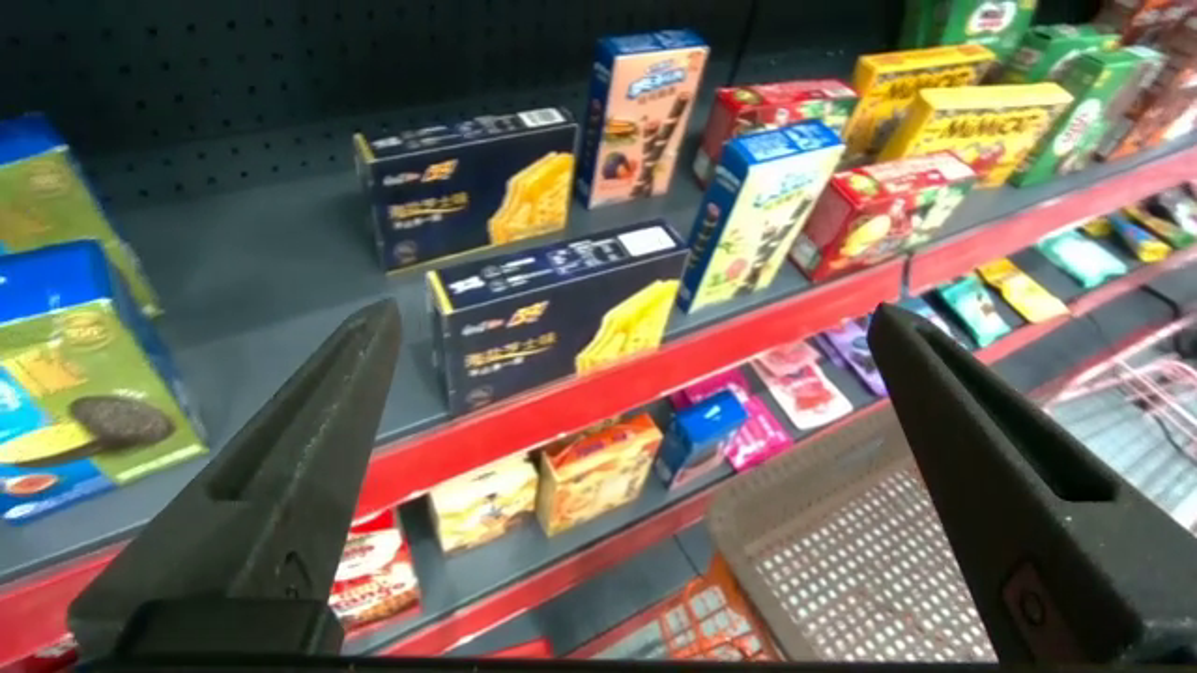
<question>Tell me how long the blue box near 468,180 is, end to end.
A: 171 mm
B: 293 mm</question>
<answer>A: 171 mm</answer>
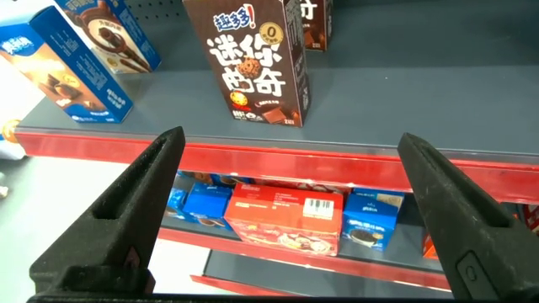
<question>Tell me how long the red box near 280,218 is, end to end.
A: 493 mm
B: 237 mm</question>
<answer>B: 237 mm</answer>
